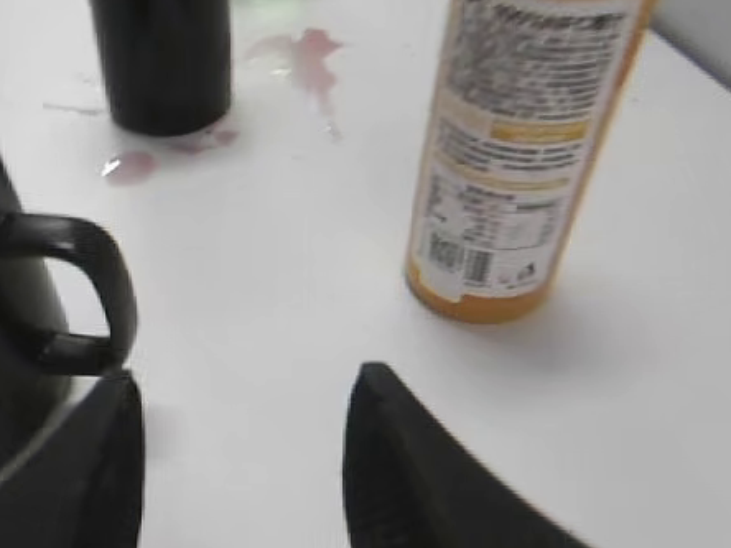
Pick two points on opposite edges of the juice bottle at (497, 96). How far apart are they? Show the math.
Physical size ≈ 4.7 cm
Edges: (435, 84), (609, 120)
Size in pixels = √((609 − 435)² + (120 − 84)²) = 178 px
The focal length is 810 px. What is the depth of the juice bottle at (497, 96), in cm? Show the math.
Distance from the camera = focal length × physical size ÷ size in pixels = 810 × 4.7 ÷ 178 = 21.4 cm
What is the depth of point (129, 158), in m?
0.346
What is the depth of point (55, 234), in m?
0.197
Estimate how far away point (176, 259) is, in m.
0.302
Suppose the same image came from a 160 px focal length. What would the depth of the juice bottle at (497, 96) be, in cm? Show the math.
Distance from the camera = focal length × physical size ÷ size in pixels = 160 × 4.7 ÷ 178 = 4.2 cm
